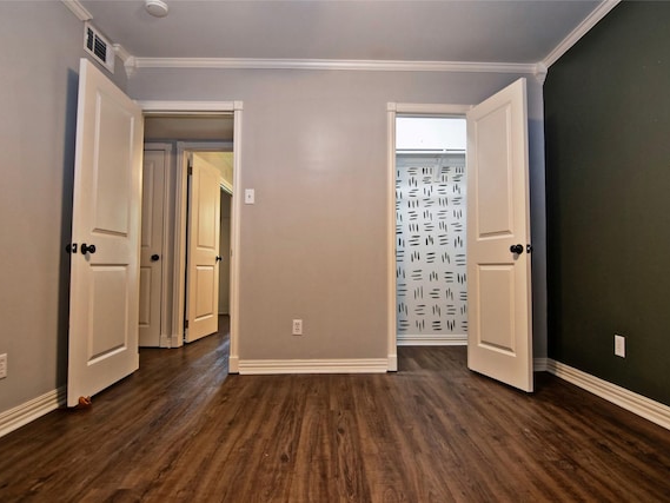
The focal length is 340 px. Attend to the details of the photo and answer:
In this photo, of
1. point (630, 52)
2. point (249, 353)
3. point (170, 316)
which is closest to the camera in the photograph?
point (630, 52)

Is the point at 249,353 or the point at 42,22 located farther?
the point at 249,353

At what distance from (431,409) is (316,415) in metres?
0.62

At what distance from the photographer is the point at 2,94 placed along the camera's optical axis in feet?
5.36

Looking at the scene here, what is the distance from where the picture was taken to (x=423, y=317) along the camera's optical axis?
139 inches

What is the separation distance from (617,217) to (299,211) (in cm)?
199

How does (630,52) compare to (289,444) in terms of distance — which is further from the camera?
(630,52)

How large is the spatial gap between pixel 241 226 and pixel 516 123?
6.51ft

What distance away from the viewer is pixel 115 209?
226cm

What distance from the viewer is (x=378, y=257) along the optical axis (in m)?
2.55

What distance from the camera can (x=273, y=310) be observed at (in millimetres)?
2530

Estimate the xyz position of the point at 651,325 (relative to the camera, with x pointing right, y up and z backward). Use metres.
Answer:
(1.62, -0.38, -1.70)

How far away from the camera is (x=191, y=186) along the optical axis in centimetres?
359

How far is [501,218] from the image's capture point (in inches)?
89.2

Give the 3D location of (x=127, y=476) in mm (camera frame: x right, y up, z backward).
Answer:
(-751, -817, -1279)

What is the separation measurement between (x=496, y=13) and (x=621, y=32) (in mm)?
690

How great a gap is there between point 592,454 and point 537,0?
2.34m

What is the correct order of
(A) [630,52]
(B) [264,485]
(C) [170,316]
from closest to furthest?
(B) [264,485]
(A) [630,52]
(C) [170,316]

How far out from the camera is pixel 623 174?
1869mm

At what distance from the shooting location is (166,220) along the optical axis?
137 inches

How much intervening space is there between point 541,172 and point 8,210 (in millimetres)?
3234

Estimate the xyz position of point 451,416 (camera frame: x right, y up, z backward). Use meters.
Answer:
(0.60, -0.85, -1.75)

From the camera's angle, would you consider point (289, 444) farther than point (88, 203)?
No
